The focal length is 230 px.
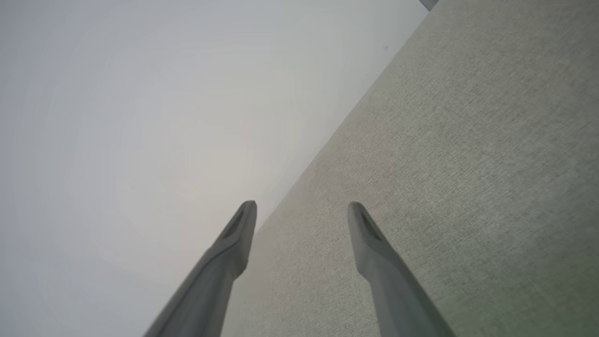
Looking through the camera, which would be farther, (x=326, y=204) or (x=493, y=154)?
(x=326, y=204)

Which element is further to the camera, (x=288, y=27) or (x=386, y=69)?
(x=288, y=27)

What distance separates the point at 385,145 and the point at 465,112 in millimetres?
79

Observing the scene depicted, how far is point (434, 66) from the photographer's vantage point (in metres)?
0.24

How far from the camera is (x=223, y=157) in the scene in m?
0.61

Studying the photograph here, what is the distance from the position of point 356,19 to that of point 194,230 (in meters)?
0.74

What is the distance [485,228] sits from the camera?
0.13m

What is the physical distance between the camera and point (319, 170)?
36.3 centimetres

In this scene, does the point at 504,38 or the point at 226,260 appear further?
the point at 504,38

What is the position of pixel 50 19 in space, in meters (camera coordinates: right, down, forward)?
(-0.543, -0.325, 0.471)

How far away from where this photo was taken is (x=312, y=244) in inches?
10.91

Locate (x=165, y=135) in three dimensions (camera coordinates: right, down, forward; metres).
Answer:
(-0.334, -0.079, 0.577)

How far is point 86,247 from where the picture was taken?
2.603ft

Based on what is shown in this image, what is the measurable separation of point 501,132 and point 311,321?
0.22 meters

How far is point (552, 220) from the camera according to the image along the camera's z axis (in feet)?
0.35

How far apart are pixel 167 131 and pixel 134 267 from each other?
0.61 meters

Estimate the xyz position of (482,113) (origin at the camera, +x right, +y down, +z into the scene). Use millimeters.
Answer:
(132, -40, 165)

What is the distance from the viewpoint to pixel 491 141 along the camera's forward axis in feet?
0.49

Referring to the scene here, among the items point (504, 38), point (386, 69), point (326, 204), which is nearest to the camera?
point (504, 38)

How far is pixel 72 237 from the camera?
0.77 meters

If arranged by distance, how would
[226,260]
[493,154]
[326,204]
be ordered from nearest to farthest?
[226,260], [493,154], [326,204]

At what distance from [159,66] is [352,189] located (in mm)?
494

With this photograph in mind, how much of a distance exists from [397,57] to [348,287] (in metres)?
0.31
